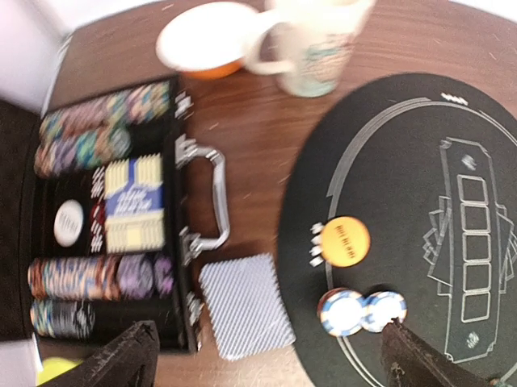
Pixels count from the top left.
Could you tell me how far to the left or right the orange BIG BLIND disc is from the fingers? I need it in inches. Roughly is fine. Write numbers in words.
three inches to the right
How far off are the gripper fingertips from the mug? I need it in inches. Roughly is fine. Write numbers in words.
nine inches
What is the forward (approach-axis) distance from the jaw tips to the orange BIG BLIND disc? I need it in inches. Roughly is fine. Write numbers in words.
six inches
